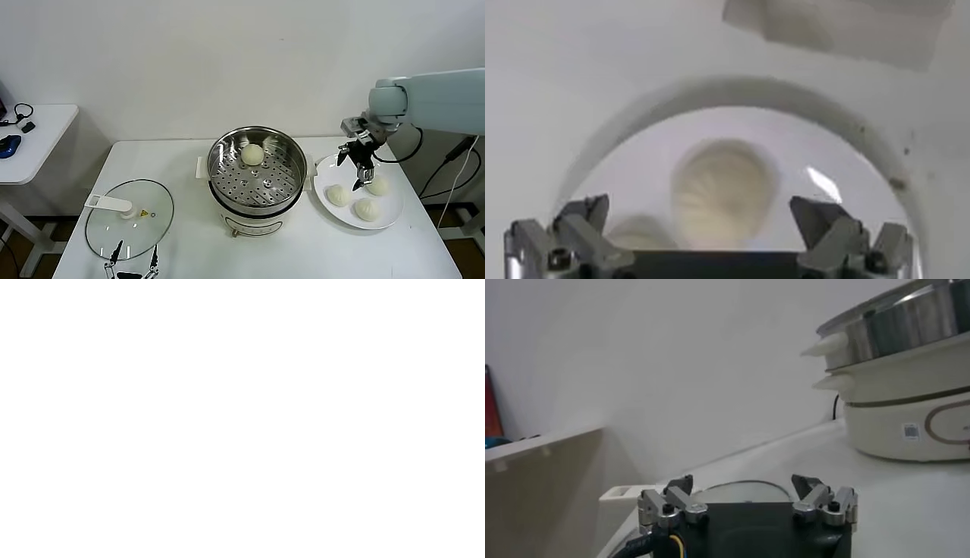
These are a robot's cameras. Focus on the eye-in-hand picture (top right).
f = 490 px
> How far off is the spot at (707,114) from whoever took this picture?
38.6 centimeters
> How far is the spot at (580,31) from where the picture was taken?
39.4 centimeters
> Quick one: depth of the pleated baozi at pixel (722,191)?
41.0 centimeters
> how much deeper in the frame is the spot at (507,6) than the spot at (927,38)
16.0 centimeters
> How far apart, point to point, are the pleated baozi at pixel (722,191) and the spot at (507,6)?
23.9 centimeters
